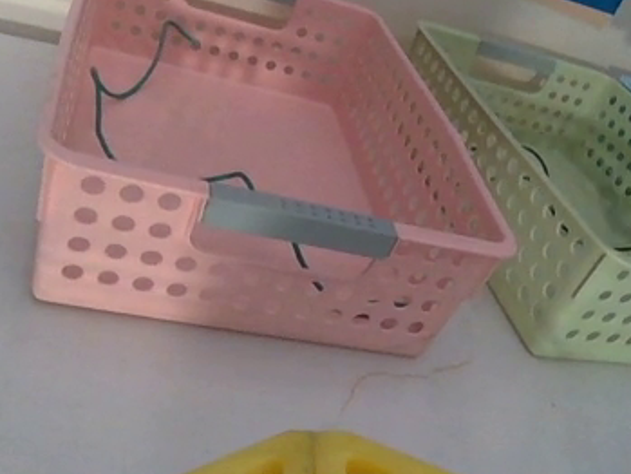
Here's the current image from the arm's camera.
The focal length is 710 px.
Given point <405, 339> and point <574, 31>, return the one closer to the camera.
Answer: point <405, 339>
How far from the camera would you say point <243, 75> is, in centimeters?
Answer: approximately 53.4 cm
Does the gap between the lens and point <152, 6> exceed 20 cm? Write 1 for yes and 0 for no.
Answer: 1
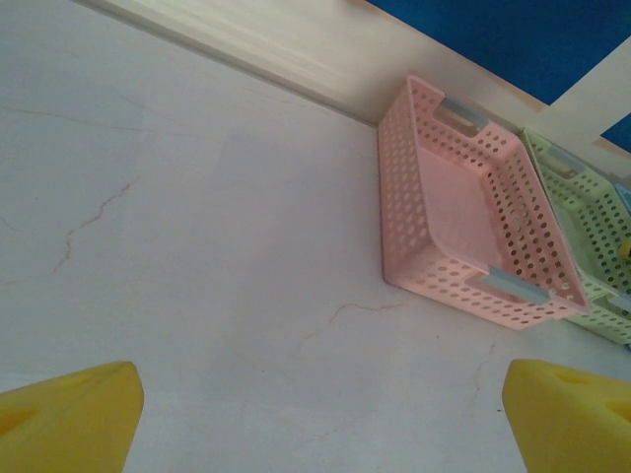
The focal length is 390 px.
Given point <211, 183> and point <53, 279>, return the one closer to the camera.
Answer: point <53, 279>
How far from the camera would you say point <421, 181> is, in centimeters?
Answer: approximately 37.9 cm
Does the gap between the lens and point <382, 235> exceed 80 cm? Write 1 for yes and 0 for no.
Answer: 0
